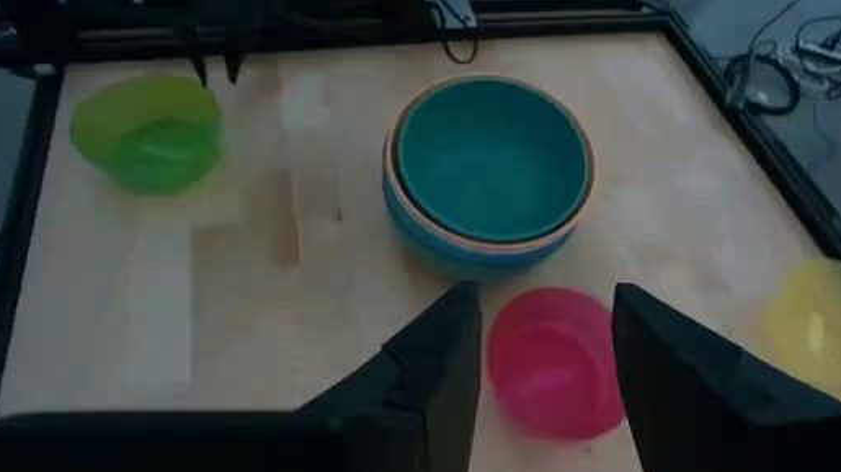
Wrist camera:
fingers to the pink-red bowl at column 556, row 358 forward along the gripper's pointing direction: 0.274 m
side shift to align with the pink-red bowl: right: 0.042 m
wrist cam up-down from the gripper axis to the pink-red bowl: down: 0.210 m
